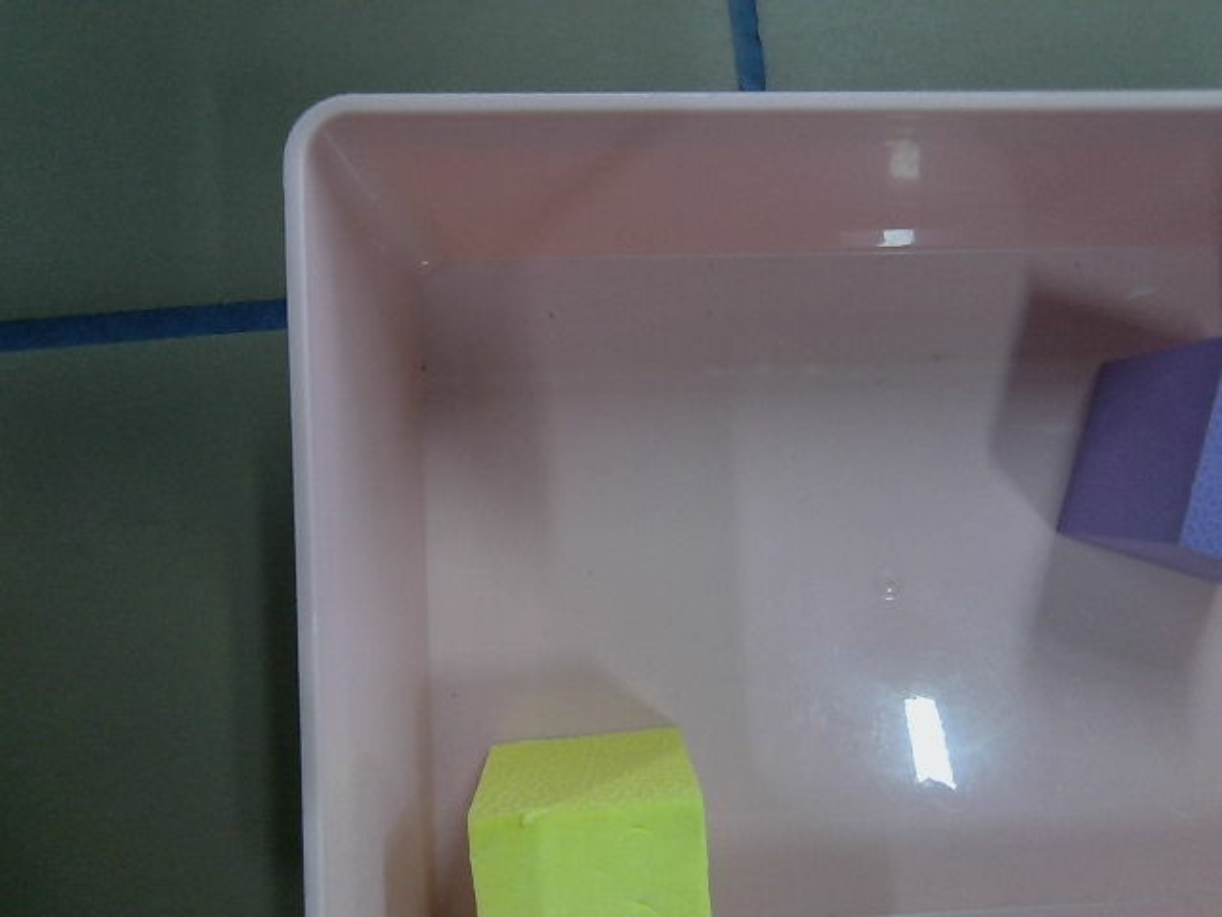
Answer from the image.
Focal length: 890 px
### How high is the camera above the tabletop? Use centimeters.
about 29.4 cm

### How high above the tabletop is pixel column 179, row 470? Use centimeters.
about 0.0 cm

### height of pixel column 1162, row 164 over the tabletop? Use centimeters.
about 6.8 cm

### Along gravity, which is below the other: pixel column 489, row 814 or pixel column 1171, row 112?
pixel column 489, row 814

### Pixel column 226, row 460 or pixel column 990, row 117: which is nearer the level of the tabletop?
pixel column 226, row 460

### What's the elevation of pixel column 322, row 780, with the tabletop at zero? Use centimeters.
about 10.2 cm

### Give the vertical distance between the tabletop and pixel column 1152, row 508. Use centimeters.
about 4.6 cm

